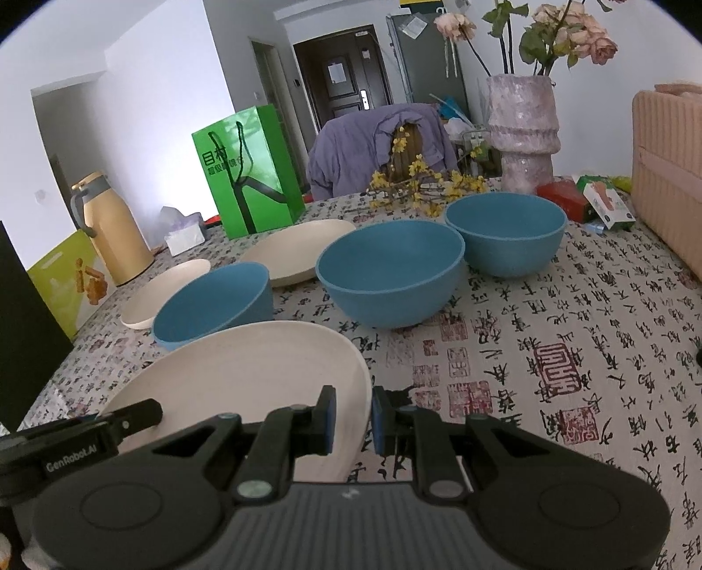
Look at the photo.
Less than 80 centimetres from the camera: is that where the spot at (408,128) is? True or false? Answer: false
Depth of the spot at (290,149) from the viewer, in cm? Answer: About 362.0 centimetres from the camera.
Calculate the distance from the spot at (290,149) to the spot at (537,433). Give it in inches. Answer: Close to 163.1 inches.
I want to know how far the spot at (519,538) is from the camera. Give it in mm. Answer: The spot at (519,538) sits about 38 millimetres away.
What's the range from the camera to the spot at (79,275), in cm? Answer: Maybe 59.0 centimetres.
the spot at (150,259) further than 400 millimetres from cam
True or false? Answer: true
